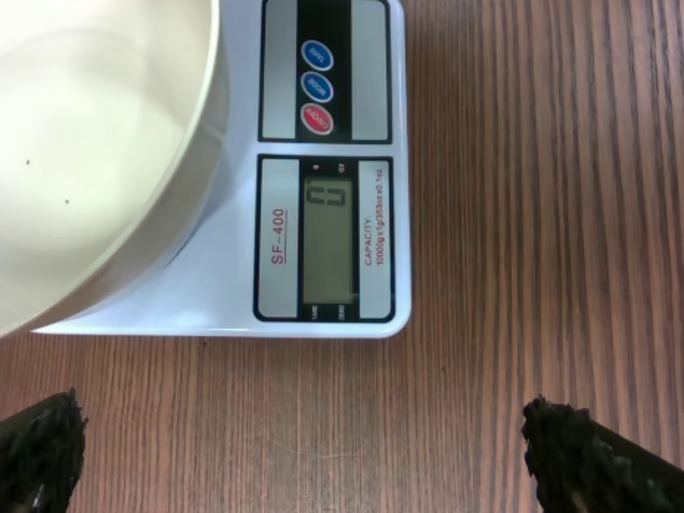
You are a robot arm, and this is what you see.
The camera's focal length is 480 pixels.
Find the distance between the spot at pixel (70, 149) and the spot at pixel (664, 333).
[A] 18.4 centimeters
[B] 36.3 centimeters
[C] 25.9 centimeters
[C]
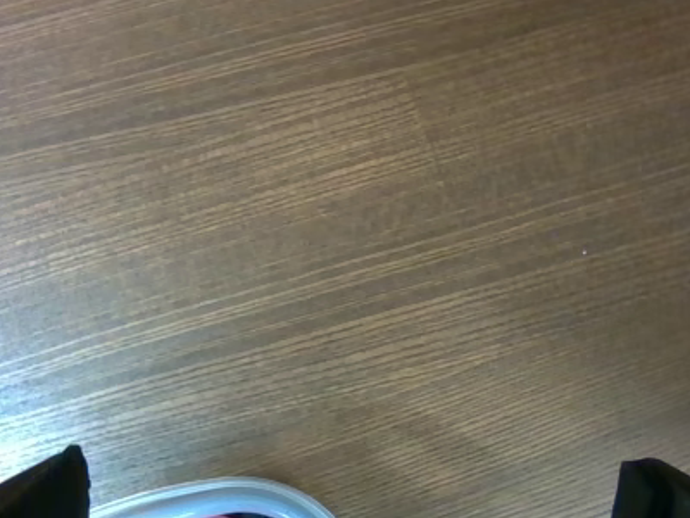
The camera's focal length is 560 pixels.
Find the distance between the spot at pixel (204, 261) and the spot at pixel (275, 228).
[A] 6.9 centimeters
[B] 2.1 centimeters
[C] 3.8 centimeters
[C]
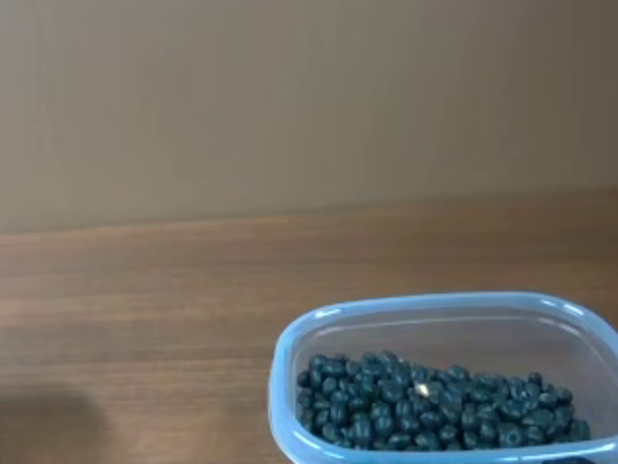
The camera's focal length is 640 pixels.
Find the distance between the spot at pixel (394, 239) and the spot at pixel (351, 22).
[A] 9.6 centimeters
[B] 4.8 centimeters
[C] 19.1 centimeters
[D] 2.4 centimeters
[C]
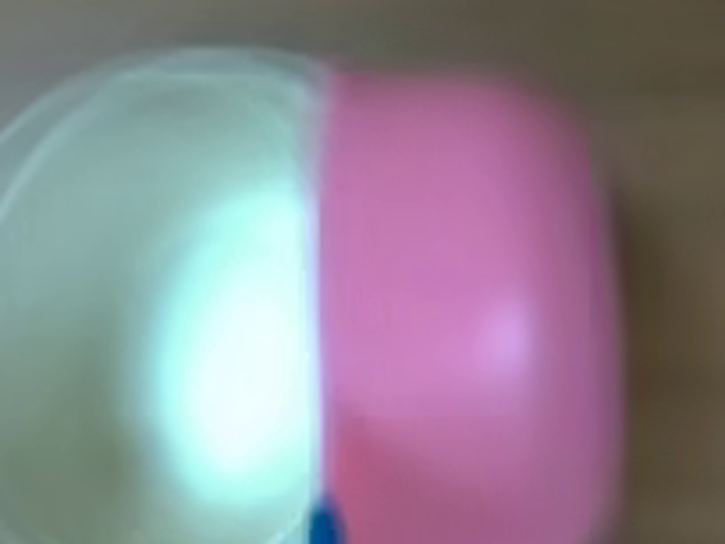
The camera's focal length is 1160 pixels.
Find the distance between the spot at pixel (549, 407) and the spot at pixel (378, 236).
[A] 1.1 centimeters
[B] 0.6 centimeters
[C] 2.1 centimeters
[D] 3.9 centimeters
[D]
